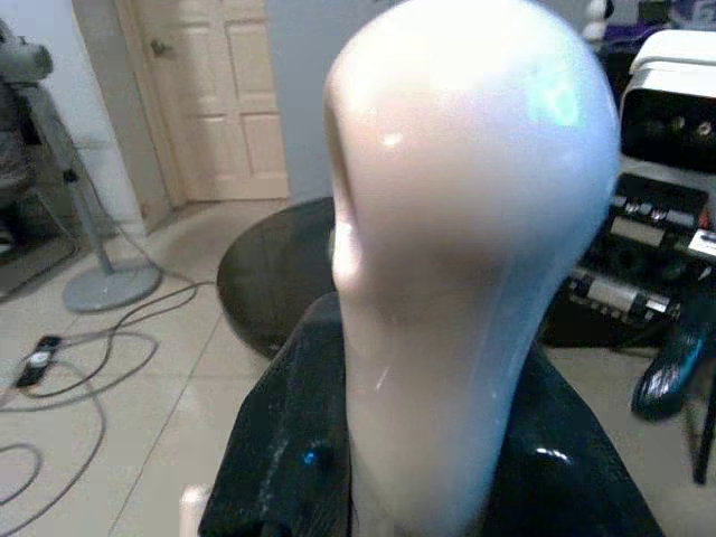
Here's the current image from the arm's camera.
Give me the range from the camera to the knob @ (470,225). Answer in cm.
Around 5.8 centimeters.
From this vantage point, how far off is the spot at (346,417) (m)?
Somewhere near 0.059 meters.
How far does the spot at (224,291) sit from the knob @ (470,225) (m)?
About 0.993 meters apart.
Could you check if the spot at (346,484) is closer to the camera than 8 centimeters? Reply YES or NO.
YES
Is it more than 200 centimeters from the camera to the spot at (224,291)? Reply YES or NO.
NO
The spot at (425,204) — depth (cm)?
Its depth is about 5.8 centimeters.
